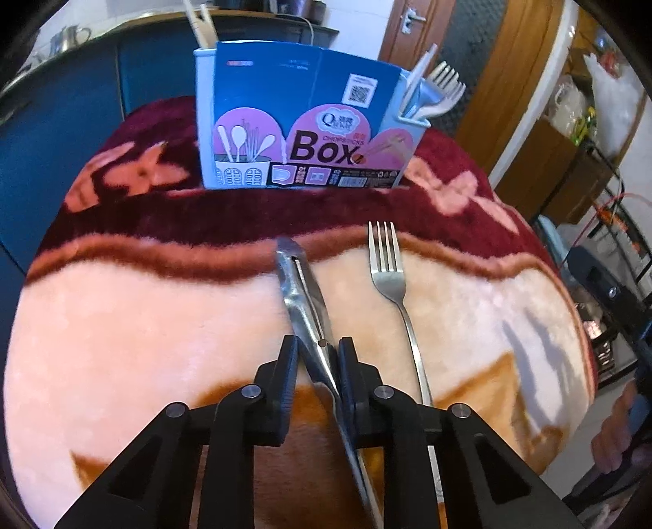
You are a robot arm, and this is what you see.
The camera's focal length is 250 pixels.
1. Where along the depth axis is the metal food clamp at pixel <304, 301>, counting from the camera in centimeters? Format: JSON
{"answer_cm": 12.7}
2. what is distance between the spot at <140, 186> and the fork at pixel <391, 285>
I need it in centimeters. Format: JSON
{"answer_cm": 24.1}
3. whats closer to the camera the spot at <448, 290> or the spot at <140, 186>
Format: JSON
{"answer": "spot at <448, 290>"}
